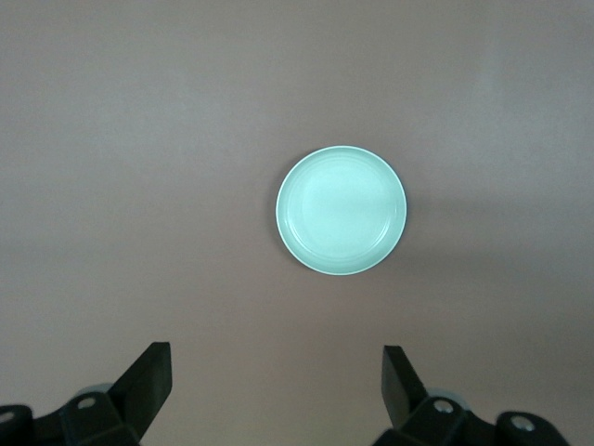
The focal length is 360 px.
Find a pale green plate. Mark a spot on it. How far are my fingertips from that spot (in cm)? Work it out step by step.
Where the fingertips would meet: pixel (277, 363), depth: about 16.4 cm
Pale green plate: pixel (340, 210), depth: about 56.5 cm
Ahead = object depth - fingertip depth = 56.5 - 16.4 = 40.1 cm
Right of the fingertips: about 7.3 cm
Down from the fingertips: about -8.8 cm
Straight-line distance = sqrt(ahead^2 + right^2 + down^2) = sqrt(40.1^2 + 7.3^2 + (-8.8)^2) = 41.7 cm
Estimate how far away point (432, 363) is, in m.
0.623
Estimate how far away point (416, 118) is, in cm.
55.2
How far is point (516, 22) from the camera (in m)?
0.529
